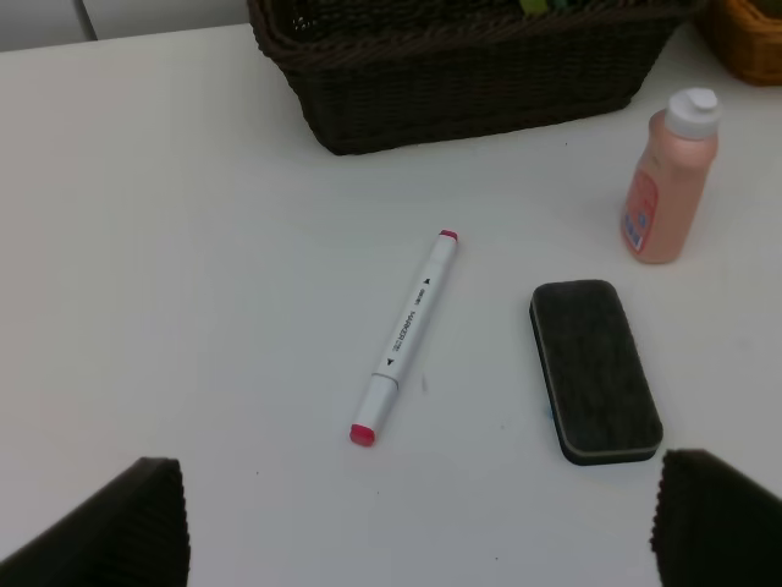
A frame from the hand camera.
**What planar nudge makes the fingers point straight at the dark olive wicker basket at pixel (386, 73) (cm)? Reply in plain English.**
0.8 centimetres to the left and 2.3 centimetres up to line up with the dark olive wicker basket at pixel (386, 73).

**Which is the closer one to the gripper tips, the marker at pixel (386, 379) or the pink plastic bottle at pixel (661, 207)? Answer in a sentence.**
My pick is the marker.

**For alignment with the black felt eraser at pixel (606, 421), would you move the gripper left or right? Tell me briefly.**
The black felt eraser at pixel (606, 421)? right.

